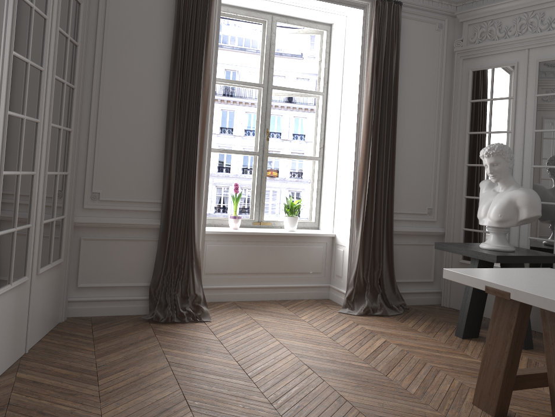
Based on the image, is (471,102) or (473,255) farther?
(471,102)

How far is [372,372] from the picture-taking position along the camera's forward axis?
3555 millimetres

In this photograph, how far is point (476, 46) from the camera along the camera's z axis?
17.2 ft

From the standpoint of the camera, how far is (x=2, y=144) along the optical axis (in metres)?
2.80

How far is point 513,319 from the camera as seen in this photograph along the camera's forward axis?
286 centimetres

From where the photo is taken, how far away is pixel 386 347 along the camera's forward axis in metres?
4.10

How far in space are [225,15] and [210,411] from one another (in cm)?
407

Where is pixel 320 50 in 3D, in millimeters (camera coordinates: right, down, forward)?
(497, -1823, 5884)

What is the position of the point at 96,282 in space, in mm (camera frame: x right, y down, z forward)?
(-1513, 607, 4407)

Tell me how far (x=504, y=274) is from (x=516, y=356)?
1.59ft

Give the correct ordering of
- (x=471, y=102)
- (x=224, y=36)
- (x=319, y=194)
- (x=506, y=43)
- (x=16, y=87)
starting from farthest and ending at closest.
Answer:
1. (x=224, y=36)
2. (x=319, y=194)
3. (x=471, y=102)
4. (x=506, y=43)
5. (x=16, y=87)

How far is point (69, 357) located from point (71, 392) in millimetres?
548

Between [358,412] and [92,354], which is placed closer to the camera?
[358,412]

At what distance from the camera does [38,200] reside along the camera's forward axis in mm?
3420

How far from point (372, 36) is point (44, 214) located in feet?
11.2

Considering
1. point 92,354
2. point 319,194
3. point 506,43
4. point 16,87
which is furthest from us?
point 319,194

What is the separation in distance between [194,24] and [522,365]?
3.76 meters

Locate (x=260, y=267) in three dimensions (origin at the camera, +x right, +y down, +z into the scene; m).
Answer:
(-0.17, 0.59, 5.31)

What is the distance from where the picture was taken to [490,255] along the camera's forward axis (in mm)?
4168

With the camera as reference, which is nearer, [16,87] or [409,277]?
[16,87]

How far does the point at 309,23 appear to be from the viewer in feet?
18.5

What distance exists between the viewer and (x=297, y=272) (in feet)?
17.9

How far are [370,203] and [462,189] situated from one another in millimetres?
1067
